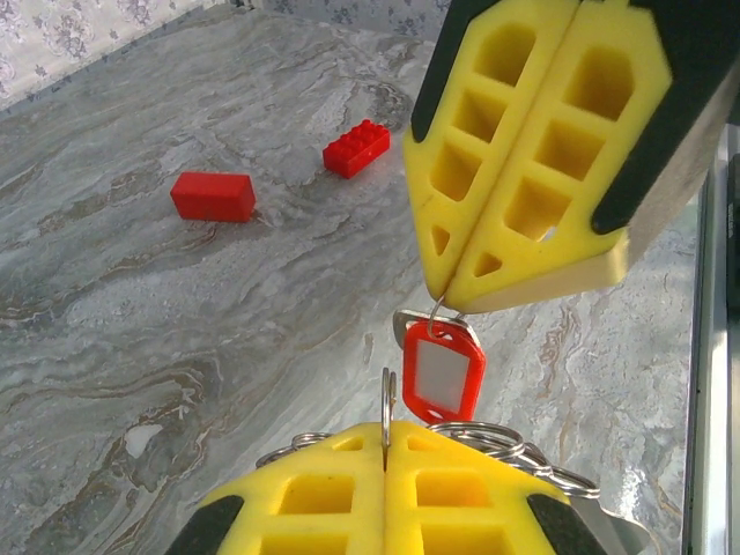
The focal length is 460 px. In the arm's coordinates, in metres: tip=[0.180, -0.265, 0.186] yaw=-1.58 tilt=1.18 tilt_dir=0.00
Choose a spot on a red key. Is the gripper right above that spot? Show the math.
Red key: at (439, 372)
Where the gripper would land: below the picture
Error right in the picture ≈ 0.015 m
Error up in the picture ≈ 0.023 m
Picture right, in the arm's axes = (cos(yaw), sin(yaw)) = (cos(-1.58), sin(-1.58)) = (-0.009, -1.000)
Picture up, in the arm's axes = (-sin(yaw), cos(yaw)) = (1.000, -0.009)
Move = error right × picture right + error up × picture up = 0.015 × (-0.009, -1.000) + 0.023 × (1.000, -0.009) = (0.023, -0.015) m
New position = tip + move = (0.180, -0.265) + (0.023, -0.015) = (0.203, -0.280) m
Distance to move = √(0.023² + (-0.015)²) = 0.027 m
Lined up (within 0.02 m)? 0.027 ≥ 0.02, so no
